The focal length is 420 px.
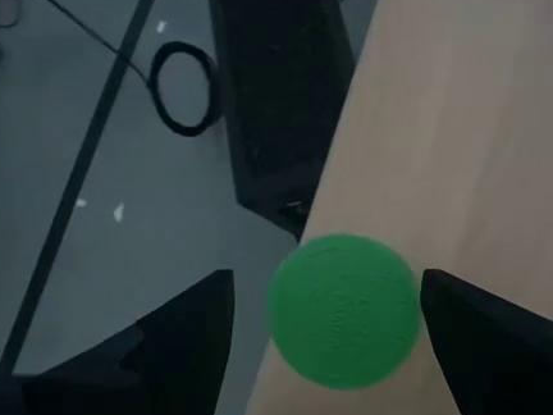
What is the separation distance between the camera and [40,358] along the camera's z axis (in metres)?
1.35

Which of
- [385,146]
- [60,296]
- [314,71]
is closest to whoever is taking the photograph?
[385,146]

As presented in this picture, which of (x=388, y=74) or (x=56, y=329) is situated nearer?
(x=388, y=74)

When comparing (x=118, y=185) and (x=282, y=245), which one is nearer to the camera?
(x=282, y=245)

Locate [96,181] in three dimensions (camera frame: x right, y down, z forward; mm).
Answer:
(-616, -90, 1444)

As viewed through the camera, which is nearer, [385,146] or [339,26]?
[385,146]

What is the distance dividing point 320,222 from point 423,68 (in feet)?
0.32

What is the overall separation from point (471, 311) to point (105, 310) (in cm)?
139.8

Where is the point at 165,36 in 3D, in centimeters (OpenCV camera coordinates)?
(-39.9, -61.9, 152.5)

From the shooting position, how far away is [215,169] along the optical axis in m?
1.31

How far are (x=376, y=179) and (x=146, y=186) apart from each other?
1258mm

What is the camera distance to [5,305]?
144.2 centimetres

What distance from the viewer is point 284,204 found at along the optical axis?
0.71 meters

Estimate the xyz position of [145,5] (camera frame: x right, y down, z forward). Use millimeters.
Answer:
(-487, -751, 1571)

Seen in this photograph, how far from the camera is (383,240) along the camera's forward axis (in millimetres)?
205

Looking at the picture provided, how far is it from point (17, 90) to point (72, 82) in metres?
0.26

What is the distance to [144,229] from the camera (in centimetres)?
134.0

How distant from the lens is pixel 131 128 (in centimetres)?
145.2

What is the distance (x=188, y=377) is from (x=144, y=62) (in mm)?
1605

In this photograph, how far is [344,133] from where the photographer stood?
22.2 centimetres

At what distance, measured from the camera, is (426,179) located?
0.20m

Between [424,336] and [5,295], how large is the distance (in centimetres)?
163.3

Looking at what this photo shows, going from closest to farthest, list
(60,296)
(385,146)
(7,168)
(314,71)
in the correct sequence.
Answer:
(385,146) → (314,71) → (60,296) → (7,168)
